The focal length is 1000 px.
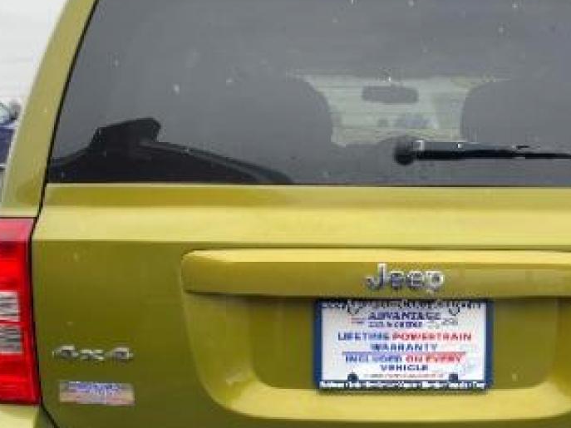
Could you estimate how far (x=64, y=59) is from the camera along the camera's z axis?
7.95 feet

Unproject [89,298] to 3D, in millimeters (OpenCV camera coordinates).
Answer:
(-424, 187, 2244)

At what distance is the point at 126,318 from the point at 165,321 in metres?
0.09

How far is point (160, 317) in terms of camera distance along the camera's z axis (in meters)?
2.21

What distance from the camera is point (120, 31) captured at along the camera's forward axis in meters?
2.43

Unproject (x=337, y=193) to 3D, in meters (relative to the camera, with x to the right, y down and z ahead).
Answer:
(0.11, -0.05, 2.23)

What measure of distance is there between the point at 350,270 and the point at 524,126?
542 mm

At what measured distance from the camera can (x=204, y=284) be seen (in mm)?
2191

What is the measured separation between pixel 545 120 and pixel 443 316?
1.72ft

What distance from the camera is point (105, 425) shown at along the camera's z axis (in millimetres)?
2279

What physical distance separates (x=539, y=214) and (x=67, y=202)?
1.05 m

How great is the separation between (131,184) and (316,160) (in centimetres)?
41

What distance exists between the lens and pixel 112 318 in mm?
2233

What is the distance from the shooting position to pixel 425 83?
244 centimetres

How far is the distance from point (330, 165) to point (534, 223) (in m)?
0.47

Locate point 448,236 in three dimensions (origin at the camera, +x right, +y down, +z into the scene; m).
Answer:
(0.35, 0.05, 2.15)

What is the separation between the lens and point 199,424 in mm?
2228

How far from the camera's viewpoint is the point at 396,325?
85.4 inches
